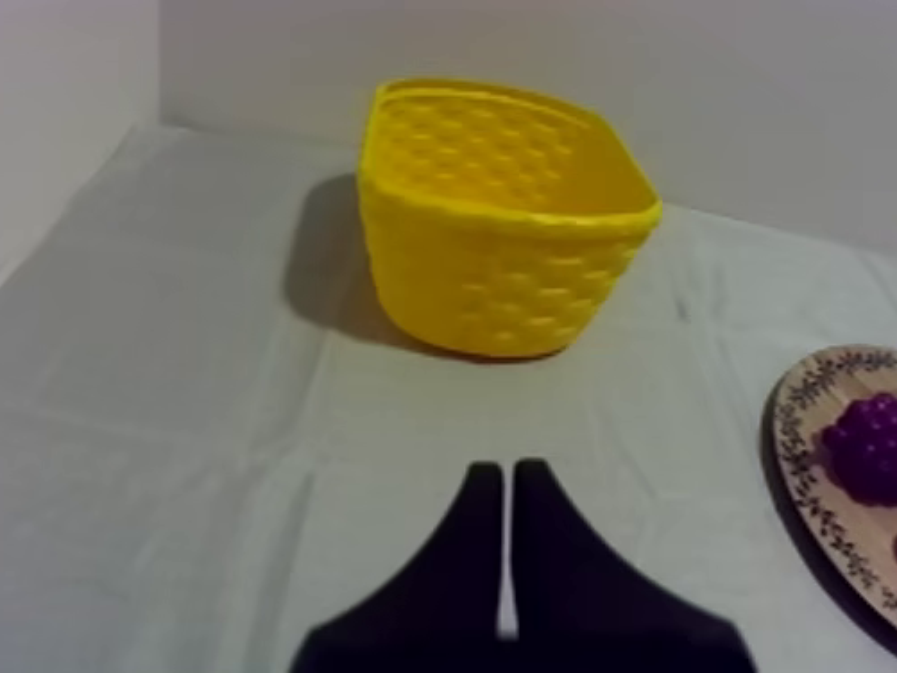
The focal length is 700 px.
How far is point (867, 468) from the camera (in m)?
0.388
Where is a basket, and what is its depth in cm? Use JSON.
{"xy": [530, 265], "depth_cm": 39.7}
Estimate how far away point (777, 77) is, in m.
0.619
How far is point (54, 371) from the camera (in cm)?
36.7
